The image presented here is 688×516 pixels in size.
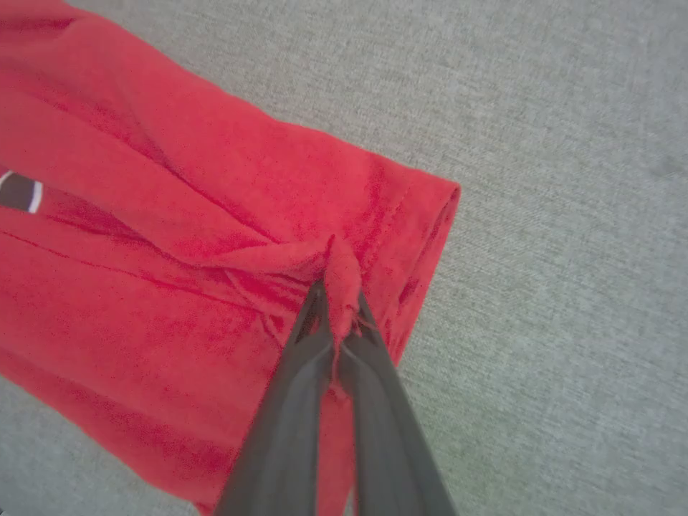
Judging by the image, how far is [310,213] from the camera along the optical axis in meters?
0.115

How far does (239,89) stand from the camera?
134mm

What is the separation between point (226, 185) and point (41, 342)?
86 millimetres

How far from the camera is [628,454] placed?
0.371ft

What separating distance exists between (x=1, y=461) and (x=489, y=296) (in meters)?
0.197

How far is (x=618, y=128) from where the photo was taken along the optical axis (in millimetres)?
130

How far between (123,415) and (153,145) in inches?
3.71

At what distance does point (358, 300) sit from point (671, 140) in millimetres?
132

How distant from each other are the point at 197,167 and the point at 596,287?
139mm

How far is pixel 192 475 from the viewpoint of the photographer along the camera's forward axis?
0.112 m

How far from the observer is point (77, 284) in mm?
119

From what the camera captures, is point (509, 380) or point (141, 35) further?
point (141, 35)

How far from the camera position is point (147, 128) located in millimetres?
117

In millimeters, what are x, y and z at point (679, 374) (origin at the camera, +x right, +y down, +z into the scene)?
(108, 38, 117)

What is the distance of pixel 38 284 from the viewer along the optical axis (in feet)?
0.391

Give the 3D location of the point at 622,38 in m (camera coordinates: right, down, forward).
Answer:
(0.109, -0.086, 0.139)

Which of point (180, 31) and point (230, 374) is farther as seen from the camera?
point (180, 31)

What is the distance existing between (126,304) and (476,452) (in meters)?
0.126

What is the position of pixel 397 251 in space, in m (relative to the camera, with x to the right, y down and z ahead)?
(0.016, -0.002, 0.110)

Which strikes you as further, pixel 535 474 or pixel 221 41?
pixel 221 41

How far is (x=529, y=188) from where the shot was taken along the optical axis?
126 mm
